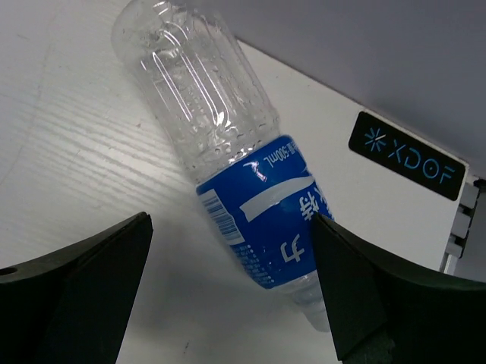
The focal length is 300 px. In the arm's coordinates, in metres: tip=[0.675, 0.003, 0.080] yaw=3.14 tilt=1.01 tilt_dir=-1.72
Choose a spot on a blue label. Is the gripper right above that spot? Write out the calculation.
Blue label: pixel (262, 202)
Where the gripper would land: (228, 219)
Offset right in the image: about 0.015 m
Offset up in the image: about 0.009 m
Image right, in the arm's axes = (cos(yaw), sin(yaw)) = (cos(3.14), sin(3.14)) = (-1.000, 0.002)
Image up, in the arm's axes = (-sin(yaw), cos(yaw)) = (-0.002, -1.000)
Move = offset right * image right + offset up * image up = 0.015 * (-1.000, 0.002) + 0.009 * (-0.002, -1.000) = (-0.015, -0.009) m
New position = tip + move = (0.675, 0.003) + (-0.015, -0.009) = (0.660, -0.006) m
Distance to move = sqrt((-0.015)^2 + (-0.009)^2) = 0.017 m
Lined up (within 0.02 m)? 0.017 < 0.02, so yes
